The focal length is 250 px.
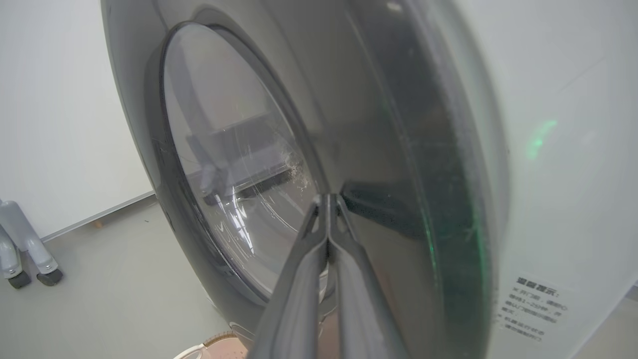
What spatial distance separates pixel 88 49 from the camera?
67.5 centimetres

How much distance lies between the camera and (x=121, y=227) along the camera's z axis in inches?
40.32

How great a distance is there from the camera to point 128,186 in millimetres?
910

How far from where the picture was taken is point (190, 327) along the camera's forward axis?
598mm

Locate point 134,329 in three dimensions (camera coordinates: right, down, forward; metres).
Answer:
(-0.469, 0.334, 0.600)

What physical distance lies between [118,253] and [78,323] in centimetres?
29.5

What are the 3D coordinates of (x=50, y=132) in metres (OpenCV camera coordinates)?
(-0.800, -0.196, 0.686)

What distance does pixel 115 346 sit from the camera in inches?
22.05

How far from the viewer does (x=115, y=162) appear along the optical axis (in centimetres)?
84.8

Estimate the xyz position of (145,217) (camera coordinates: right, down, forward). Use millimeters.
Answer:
(-782, 86, 1086)

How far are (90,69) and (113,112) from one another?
0.440 ft

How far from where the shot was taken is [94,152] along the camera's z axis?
791 mm

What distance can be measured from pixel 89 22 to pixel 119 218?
78.3cm

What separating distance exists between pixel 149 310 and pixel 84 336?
0.153 m

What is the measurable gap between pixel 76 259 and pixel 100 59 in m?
0.695

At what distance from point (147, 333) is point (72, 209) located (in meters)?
0.614

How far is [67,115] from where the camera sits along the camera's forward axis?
69.1 centimetres

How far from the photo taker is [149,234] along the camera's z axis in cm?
96.9
